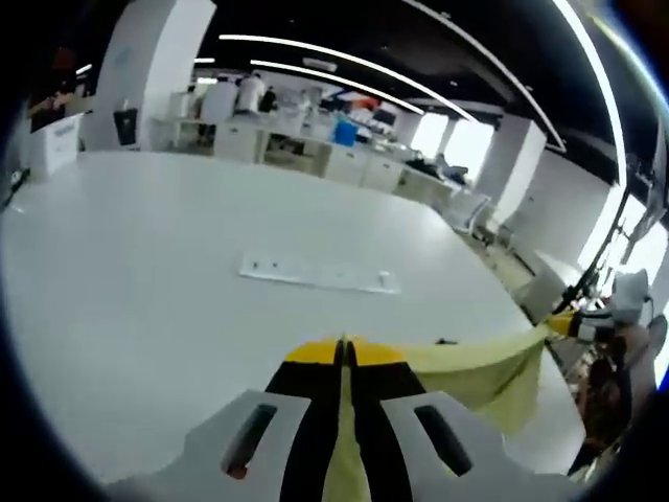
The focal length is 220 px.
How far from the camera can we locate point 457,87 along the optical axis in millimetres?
3552

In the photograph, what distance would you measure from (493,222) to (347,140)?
2.710 m

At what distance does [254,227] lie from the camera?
0.423m

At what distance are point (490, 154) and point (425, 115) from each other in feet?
10.068

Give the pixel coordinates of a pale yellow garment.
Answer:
(483,368)

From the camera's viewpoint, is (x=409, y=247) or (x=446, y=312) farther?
(x=409, y=247)

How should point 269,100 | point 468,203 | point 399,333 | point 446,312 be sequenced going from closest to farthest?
point 399,333 < point 446,312 < point 468,203 < point 269,100

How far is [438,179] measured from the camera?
2412 millimetres

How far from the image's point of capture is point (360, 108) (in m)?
5.531

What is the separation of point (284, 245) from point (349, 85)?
694.3 centimetres

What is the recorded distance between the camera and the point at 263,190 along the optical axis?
0.584m

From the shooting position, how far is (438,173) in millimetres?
2449

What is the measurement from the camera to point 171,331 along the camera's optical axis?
0.625 feet

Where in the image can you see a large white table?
[146,272]

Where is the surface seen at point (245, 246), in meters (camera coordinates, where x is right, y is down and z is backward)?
(-0.173, 0.000, -0.367)

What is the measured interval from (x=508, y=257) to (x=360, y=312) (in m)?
4.511

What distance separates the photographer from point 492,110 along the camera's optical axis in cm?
350.7

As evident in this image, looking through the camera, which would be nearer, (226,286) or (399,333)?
(226,286)

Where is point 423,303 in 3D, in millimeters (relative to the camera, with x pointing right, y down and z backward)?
(153, 109, -391)
